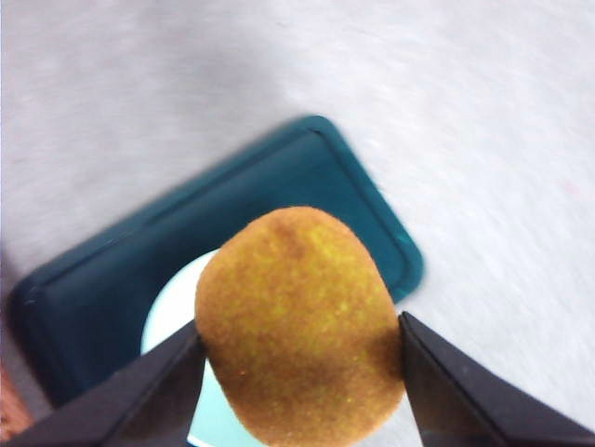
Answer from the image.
Question: Nearer to camera: point <444, 409>, or point <132, 44>?
A: point <444, 409>
B: point <132, 44>
Answer: A

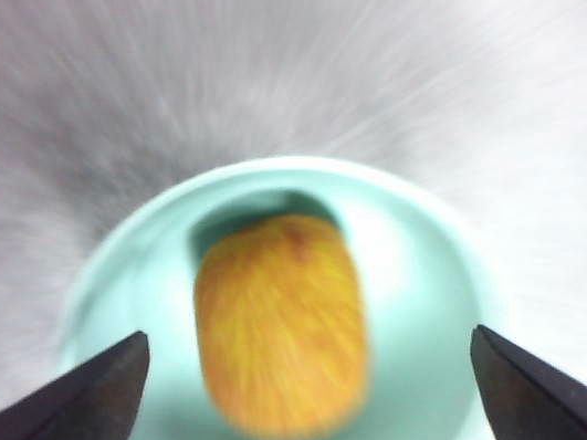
Question: Nearer to camera: point <219, 355>, or point <582, 275>?
A: point <219, 355>
B: point <582, 275>
Answer: A

